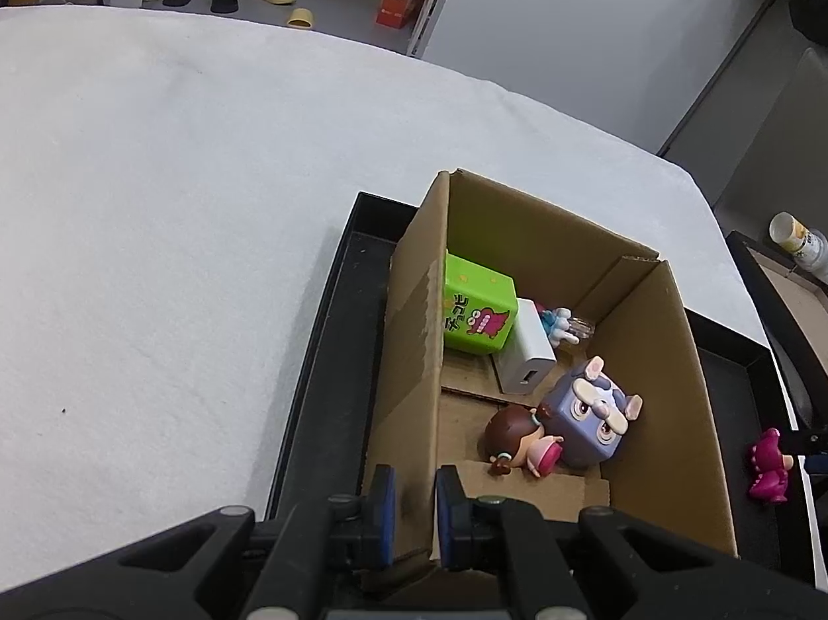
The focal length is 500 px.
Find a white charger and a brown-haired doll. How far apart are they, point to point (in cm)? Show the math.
White charger: at (523, 363), depth ≈ 27.1 cm
Brown-haired doll: at (515, 441), depth ≈ 25.5 cm
Difference in the image plane ≈ 4.2 cm
Depth difference = 27.1 − 25.5 = 1.6 cm
Straight-line distance = √(difference in the image plane² + depth difference²) = √(4.2² + 1.6²) = 4.5 cm
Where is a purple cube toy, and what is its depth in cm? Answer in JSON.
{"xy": [586, 408], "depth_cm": 26.0}
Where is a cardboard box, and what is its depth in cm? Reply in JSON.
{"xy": [435, 399], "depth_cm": 16.9}
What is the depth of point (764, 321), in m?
0.559
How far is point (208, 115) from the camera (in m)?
0.379
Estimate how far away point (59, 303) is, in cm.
23.5
